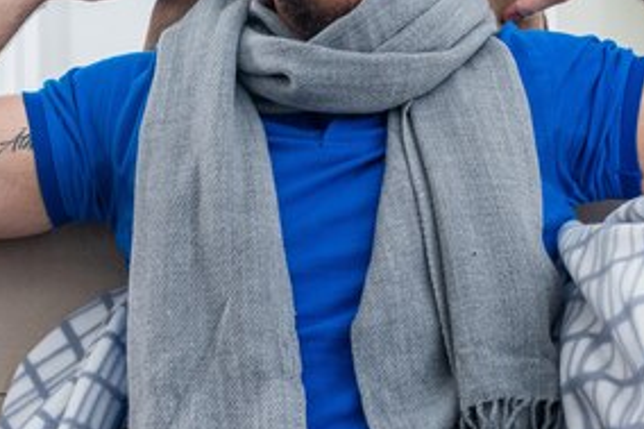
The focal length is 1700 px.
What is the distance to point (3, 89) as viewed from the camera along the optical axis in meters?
3.66

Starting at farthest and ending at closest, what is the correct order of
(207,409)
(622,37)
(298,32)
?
1. (622,37)
2. (298,32)
3. (207,409)

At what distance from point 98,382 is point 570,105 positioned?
0.57m

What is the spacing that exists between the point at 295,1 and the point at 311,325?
432 mm

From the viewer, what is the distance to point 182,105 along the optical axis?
5.78 ft

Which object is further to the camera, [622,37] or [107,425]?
[622,37]

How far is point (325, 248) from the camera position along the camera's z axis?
172 cm

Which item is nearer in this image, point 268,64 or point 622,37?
point 268,64

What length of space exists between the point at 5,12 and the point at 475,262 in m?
0.66

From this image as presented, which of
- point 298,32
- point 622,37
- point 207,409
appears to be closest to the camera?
point 207,409

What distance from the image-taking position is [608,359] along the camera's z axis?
155 cm

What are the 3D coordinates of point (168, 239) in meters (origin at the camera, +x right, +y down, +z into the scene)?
(-0.15, 0.02, 1.69)

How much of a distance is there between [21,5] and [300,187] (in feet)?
1.45

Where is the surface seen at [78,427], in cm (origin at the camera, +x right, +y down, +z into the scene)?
(-25, 22, 172)

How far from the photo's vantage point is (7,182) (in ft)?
5.90

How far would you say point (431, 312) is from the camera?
1654 millimetres

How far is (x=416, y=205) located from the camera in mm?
1692

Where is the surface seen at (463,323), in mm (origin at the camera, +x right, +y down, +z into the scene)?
(134, 103, 1619)

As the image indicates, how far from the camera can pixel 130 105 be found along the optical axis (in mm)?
1831

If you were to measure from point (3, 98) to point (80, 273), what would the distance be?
8.3 inches

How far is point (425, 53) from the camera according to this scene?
5.81ft

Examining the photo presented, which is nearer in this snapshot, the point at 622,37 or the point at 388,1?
the point at 388,1

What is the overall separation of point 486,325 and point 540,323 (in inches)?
2.3
